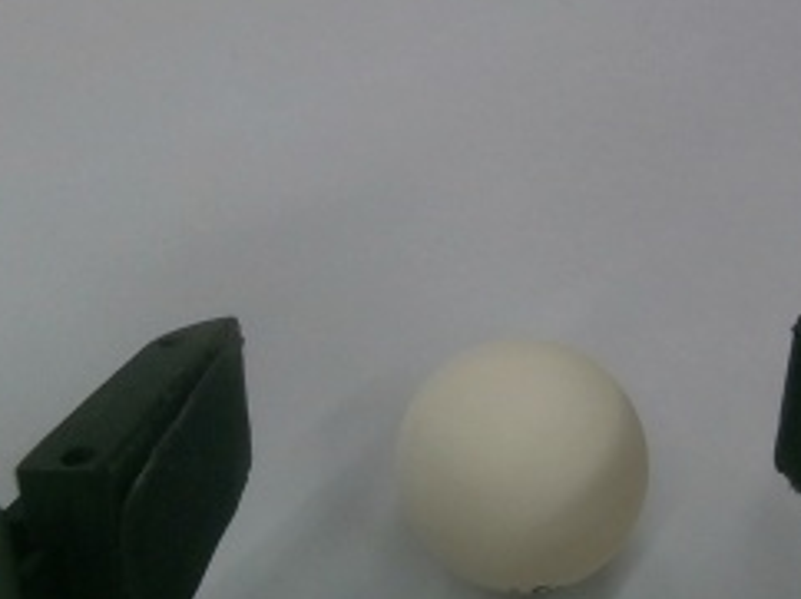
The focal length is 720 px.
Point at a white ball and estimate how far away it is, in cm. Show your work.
Position in the image: (524, 464)
Endpoints: (398, 466), (647, 466)
Size in pixels = 647 - 398 = 249 px
Physical size: about 3.7 cm
Depth = focal length * physical size / size in pixels = 720 * 3.7 / 249 = 10.7 cm
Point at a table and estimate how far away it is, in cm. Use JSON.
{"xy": [435, 117], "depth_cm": 20.7}
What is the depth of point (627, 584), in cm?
12.6
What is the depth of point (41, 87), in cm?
19.8
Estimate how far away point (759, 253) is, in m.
0.184
